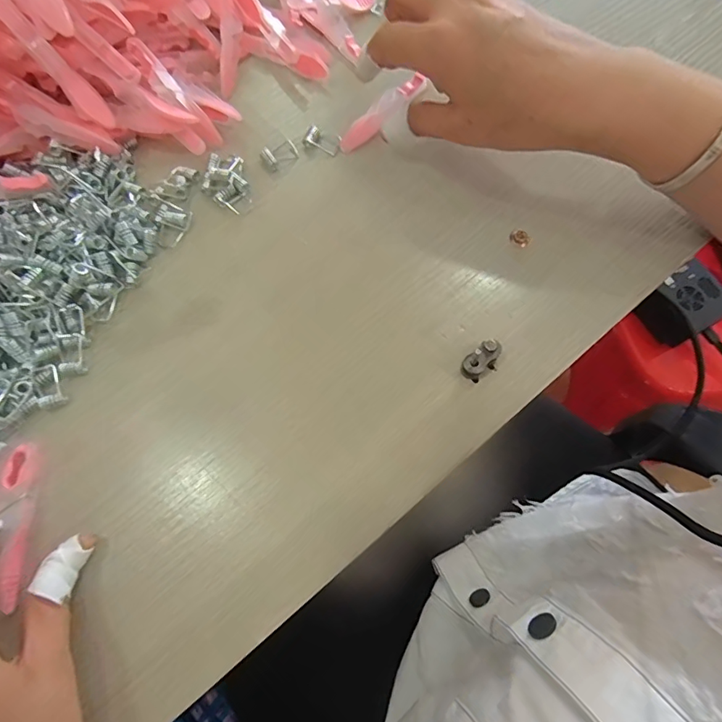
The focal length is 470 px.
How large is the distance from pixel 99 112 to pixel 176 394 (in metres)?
0.182

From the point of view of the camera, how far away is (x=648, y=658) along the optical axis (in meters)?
0.196

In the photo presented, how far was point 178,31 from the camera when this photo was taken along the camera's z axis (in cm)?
32.8

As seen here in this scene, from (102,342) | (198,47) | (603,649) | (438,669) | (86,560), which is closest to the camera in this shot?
(603,649)

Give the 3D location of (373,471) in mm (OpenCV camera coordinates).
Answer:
(7, 59, 251)

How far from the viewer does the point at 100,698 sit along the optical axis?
0.217 metres

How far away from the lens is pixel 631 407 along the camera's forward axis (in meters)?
0.577

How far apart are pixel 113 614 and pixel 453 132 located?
300 millimetres

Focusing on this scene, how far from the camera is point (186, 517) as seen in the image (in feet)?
0.795

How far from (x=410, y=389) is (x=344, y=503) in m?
0.070

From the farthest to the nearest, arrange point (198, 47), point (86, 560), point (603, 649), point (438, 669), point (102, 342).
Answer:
point (198, 47) > point (438, 669) > point (102, 342) > point (86, 560) > point (603, 649)

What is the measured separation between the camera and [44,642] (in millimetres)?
200

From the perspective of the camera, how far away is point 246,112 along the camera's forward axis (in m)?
0.326

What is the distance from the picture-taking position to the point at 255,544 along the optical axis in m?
0.242

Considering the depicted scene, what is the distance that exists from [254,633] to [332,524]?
61 mm

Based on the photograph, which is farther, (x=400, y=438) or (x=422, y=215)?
(x=422, y=215)

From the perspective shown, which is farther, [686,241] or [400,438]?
[686,241]

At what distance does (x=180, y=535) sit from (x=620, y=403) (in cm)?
54.5

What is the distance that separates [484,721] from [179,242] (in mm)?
301

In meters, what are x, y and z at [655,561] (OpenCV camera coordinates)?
(0.136, 0.093, 0.218)

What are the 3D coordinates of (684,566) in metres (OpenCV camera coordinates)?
(0.141, 0.090, 0.206)

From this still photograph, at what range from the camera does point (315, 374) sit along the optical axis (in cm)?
26.6

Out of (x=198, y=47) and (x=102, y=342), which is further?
(x=198, y=47)
